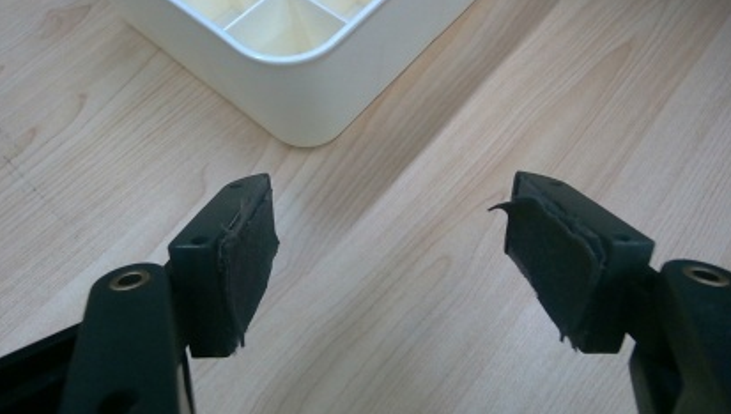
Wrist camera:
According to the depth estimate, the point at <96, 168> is 21.2 cm from the camera.
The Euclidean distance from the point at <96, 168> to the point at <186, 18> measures 10.9 cm.
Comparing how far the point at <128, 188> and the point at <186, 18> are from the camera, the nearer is the point at <186, 18>.
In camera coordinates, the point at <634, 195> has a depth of 20.6 cm.
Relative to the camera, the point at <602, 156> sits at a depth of 21.5 cm.
